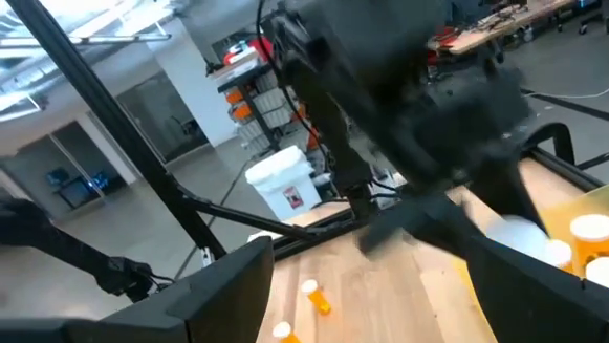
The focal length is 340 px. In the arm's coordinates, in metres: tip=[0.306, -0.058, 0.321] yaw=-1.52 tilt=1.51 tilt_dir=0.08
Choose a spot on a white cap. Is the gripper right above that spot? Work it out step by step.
White cap: pixel (592, 227)
Spot straight below the gripper: below the image
Error right in the image ≈ 0.207 m
Error up in the image ≈ 0.260 m
Image right, in the arm's axes = (cos(yaw), sin(yaw)) = (cos(-1.52), sin(-1.52)) = (0.051, -0.999)
Image up, in the arm's axes = (-sin(yaw), cos(yaw)) = (0.999, 0.051)
Move = error right × image right + error up × image up = 0.207 × (0.051, -0.999) + 0.260 × (0.999, 0.051) = (0.270, -0.194) m
Target = tip + move = (0.306, -0.058) + (0.270, -0.194) = (0.576, -0.252) m
Length of the move = √(0.270² + (-0.194)²) = 0.332 m
Lined up (within 0.02 m)? 0.332 ≥ 0.02, so no
